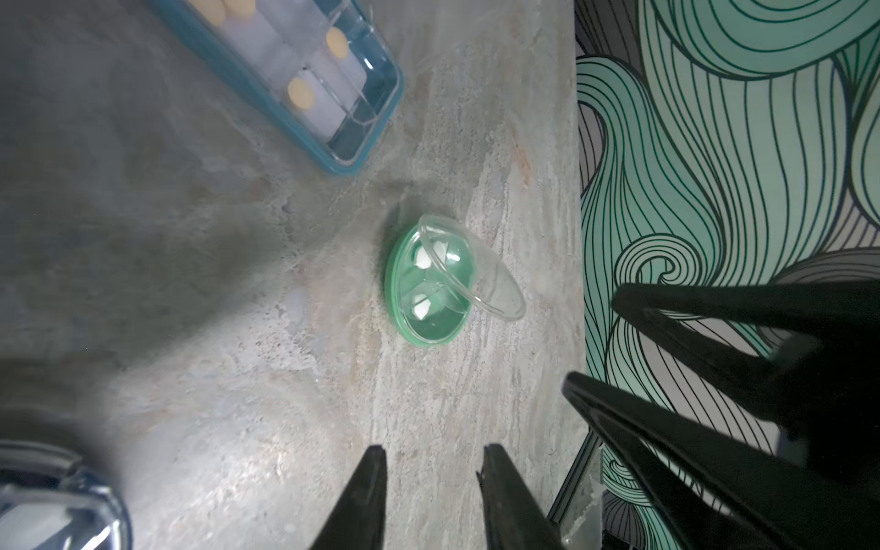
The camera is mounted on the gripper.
the light-blue rectangular pillbox at pixel column 305, row 81 left-right offset from the fingertips: Left by 2 in.
end effector to the light-blue rectangular pillbox at pixel column 305, row 81 axial: 4 in.
the green round pillbox at pixel column 431, row 290 z distance from camera: 7 in.
the light-blue rectangular pillbox at pixel column 305, row 81 vertical offset from gripper line, gripper frame: Up by 4 in.
